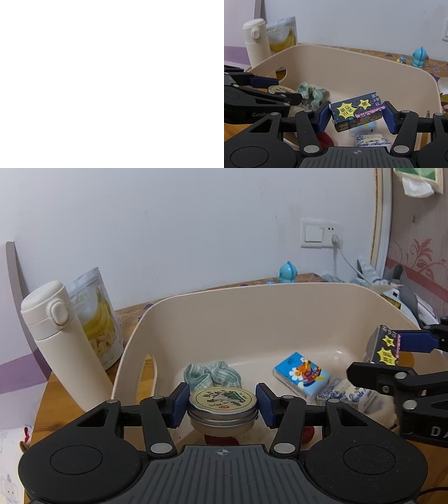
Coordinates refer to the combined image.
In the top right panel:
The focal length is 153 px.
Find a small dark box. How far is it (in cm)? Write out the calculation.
Location: (357, 114)
Edges: (332, 118), (384, 104)
Apparent span = sqrt((384 - 332)^2 + (118 - 104)^2) = 54 px
Actual span ≈ 4.5 cm
Distance from the camera = focal length * actual span / apparent span = 153 * 4.5 / 54 = 12.8 cm
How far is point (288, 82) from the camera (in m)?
0.31
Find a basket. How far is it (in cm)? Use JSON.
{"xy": [359, 65], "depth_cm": 29.2}
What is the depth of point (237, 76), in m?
0.17
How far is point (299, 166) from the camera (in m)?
0.04
